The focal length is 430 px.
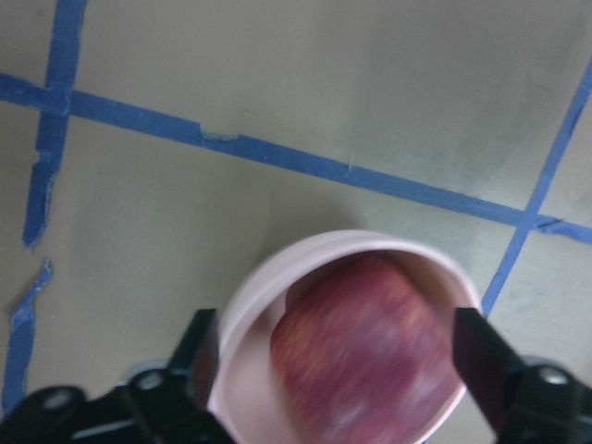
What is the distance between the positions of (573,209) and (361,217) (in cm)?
13.5

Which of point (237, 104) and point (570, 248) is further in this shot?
point (570, 248)

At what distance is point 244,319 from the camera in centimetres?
19.6

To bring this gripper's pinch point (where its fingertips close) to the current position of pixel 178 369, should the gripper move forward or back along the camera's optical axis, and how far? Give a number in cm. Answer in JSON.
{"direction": "back", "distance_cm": 4.6}

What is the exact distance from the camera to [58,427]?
9.2cm

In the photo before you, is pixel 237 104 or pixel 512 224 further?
pixel 512 224

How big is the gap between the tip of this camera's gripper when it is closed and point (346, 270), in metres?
0.035

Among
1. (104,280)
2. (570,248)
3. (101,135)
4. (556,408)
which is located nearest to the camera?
(556,408)

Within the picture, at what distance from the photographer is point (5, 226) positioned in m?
0.174

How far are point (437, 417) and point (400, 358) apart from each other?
0.042 metres

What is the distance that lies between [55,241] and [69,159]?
1.43 inches

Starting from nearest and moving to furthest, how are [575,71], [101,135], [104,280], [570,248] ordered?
[101,135]
[104,280]
[575,71]
[570,248]

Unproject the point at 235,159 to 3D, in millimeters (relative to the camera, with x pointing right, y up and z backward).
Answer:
(-30, 27, -190)

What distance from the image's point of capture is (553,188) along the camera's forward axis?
0.245 meters

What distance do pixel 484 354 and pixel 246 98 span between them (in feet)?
0.432

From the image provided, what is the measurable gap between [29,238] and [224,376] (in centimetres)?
10.0

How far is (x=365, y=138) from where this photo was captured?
0.668ft

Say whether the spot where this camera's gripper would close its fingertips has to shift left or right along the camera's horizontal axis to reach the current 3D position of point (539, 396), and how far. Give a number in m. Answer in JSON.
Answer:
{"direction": "right", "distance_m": 0.042}

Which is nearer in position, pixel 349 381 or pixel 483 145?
pixel 349 381

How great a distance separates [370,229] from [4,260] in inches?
6.46

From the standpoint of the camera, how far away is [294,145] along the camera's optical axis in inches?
7.69

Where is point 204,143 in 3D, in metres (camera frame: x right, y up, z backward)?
(-0.042, 0.033, -0.184)

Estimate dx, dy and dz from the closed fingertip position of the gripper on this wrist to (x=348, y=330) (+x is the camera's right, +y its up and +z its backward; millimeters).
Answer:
(6, -5, -13)

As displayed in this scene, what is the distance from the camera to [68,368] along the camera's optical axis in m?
0.202

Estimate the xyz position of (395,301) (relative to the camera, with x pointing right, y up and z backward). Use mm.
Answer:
(38, -33, -180)

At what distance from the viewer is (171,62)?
170 millimetres

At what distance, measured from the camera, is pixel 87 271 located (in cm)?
18.9
